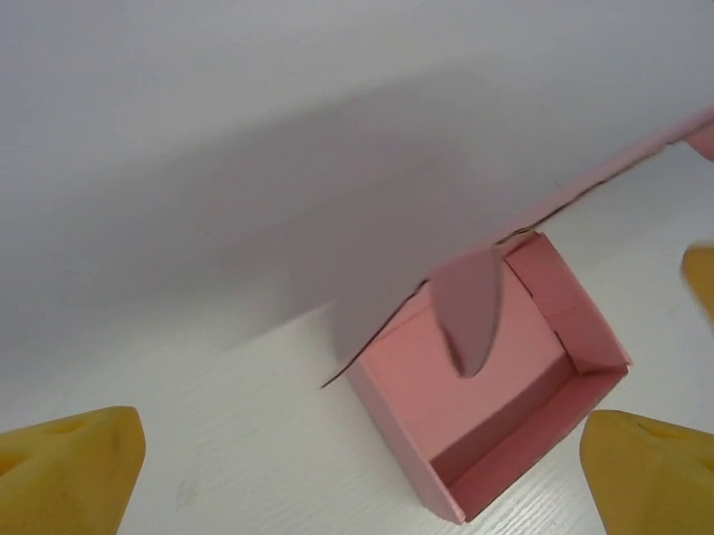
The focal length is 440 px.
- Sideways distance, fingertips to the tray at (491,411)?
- Right: 8.4 centimetres
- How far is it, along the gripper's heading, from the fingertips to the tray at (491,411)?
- 14.2 centimetres
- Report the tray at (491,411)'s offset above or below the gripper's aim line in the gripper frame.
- Down: 13.4 centimetres
